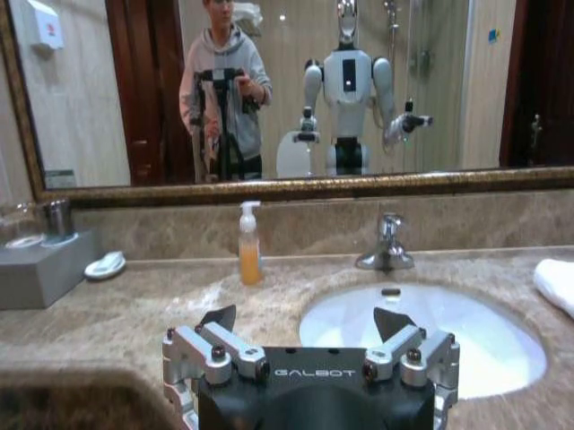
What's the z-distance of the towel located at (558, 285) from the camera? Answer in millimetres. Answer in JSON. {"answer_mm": 442}
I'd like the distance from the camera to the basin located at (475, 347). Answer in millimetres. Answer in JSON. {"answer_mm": 451}
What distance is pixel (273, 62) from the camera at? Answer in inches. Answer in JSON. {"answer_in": 89.5}
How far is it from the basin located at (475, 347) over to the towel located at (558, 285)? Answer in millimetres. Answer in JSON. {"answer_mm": 141}
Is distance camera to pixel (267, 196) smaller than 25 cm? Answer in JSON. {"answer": false}
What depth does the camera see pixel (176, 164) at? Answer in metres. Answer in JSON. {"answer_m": 1.617}
